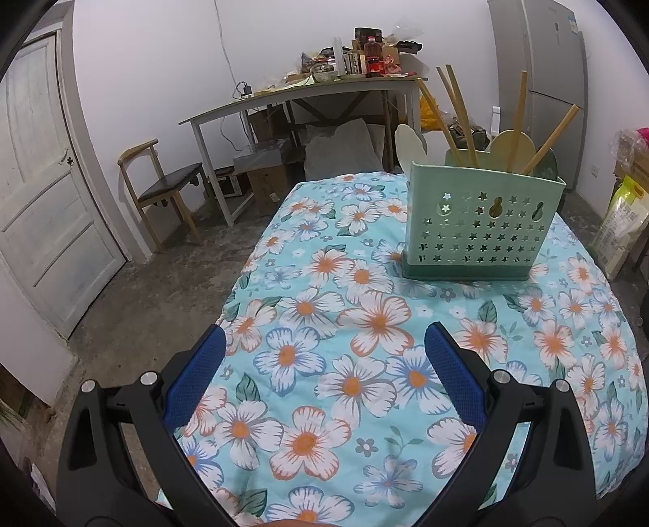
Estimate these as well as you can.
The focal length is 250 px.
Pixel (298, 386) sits 8.0 inches from the camera.
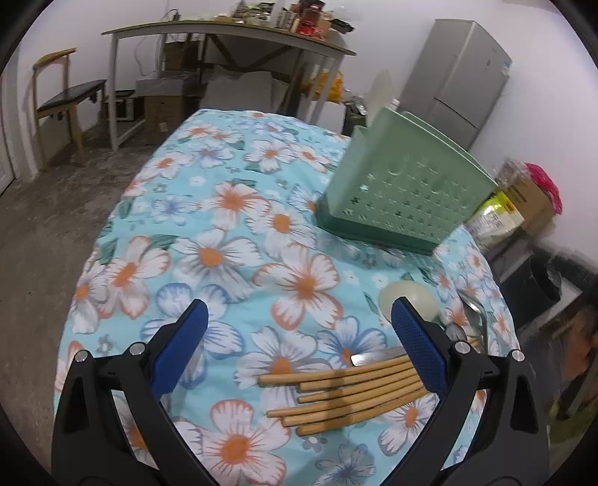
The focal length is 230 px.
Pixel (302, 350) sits 6.0 inches from the camera.
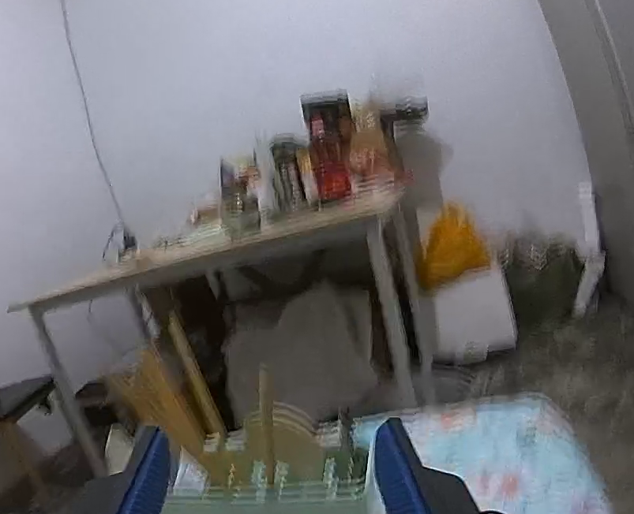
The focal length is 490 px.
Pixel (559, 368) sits 62.5 inches from the camera.
